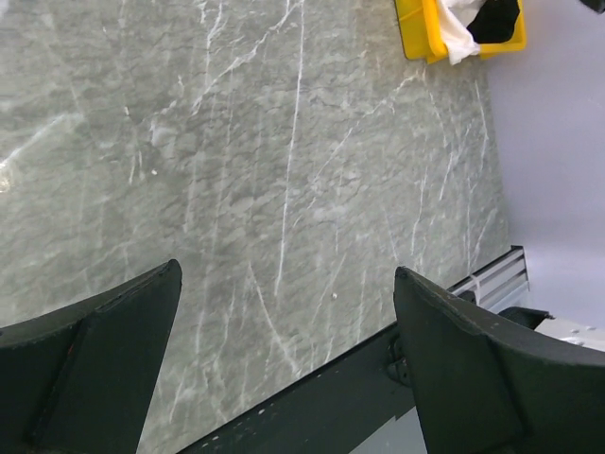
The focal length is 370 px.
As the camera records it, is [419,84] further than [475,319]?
Yes

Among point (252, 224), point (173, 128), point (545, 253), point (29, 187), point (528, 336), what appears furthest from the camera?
point (545, 253)

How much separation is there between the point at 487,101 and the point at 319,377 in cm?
53.9

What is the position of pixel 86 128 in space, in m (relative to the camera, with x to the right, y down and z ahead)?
(-0.174, -0.082, 0.297)

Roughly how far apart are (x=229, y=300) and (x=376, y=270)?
20.7 cm

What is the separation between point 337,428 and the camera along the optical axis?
44.6 cm

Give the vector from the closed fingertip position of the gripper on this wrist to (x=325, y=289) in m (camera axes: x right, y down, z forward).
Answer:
(0.035, 0.054, 0.289)

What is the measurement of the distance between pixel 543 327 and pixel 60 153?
52.2 cm

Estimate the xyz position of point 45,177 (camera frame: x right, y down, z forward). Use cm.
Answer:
(-19.7, -4.0, 28.2)

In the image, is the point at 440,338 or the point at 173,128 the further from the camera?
the point at 173,128

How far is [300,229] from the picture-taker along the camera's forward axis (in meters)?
0.417

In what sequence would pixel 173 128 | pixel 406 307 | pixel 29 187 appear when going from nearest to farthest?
pixel 406 307
pixel 29 187
pixel 173 128

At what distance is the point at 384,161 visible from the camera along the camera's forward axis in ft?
1.612

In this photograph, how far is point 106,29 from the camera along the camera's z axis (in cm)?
30.5

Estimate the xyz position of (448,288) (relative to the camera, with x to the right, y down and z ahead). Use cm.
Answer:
(23.0, 9.1, 57.5)

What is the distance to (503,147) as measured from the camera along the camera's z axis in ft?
2.181

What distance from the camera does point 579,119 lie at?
0.575 meters

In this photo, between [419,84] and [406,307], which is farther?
[419,84]

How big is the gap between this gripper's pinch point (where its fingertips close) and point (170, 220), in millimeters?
219

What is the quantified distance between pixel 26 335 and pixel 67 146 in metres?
0.264

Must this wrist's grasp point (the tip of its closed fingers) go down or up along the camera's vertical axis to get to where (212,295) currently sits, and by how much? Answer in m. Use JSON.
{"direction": "down", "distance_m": 0.046}

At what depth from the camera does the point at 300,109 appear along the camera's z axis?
1.363 feet

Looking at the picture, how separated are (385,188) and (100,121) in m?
0.338

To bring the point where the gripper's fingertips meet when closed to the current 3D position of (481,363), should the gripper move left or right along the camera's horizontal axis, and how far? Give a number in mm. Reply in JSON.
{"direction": "right", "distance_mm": 44}

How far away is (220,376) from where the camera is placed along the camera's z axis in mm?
365

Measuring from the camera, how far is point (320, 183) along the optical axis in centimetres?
43.3

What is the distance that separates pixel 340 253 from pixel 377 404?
210mm
